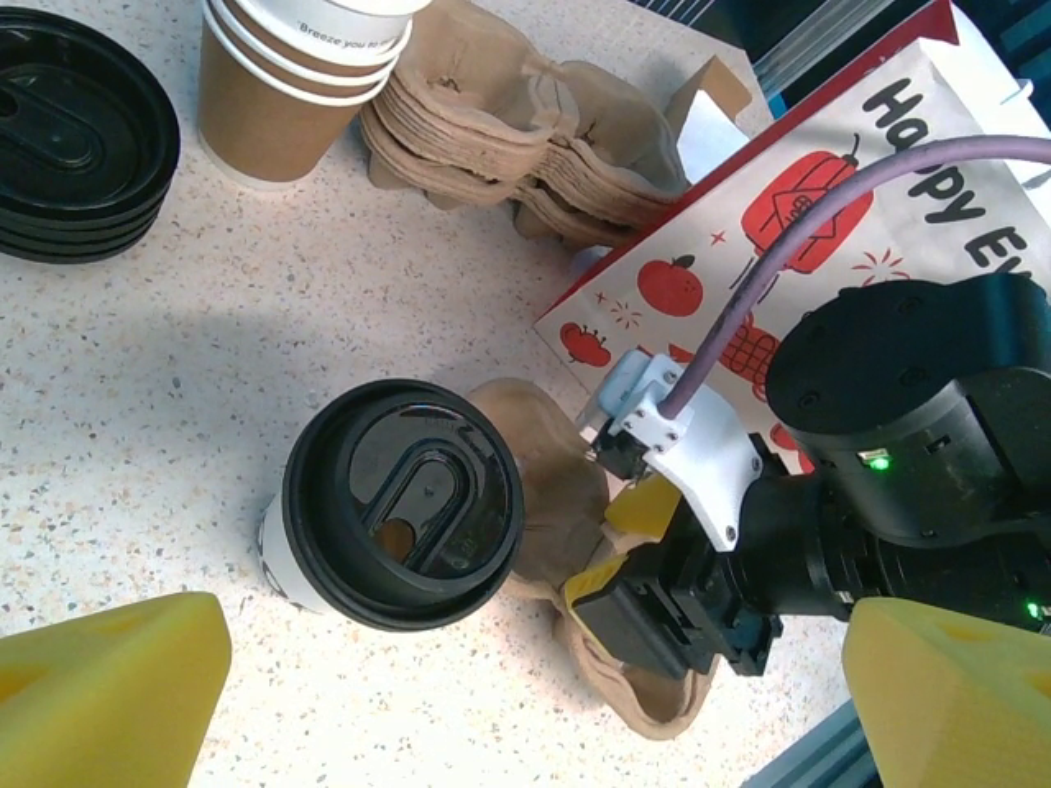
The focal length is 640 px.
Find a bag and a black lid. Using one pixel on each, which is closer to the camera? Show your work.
Bag: at (954, 222), depth ≈ 26.3 cm
Black lid: at (403, 485), depth ≈ 21.3 cm
Compare the depths: 21.3 < 26.3
Closer: black lid
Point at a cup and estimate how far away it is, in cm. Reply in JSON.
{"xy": [268, 130], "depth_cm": 30.7}
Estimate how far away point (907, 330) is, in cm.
17.3
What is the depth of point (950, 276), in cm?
27.6
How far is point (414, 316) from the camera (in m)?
0.386
